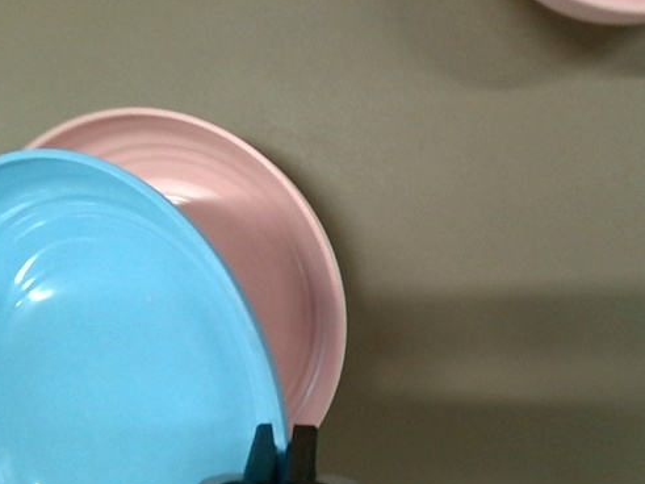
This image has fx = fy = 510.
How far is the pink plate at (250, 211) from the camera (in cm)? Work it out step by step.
True size ≈ 15.7 cm
Edges: (107, 110), (342, 357)
Apparent size = √((342 − 107)² + (357 − 110)²) = 341 px
Depth = focal length × true size ÷ apparent size = 510 × 15.7 ÷ 341 = 23.5 cm
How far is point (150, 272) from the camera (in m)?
0.18
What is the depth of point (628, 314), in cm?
23.9
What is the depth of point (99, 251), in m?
0.18
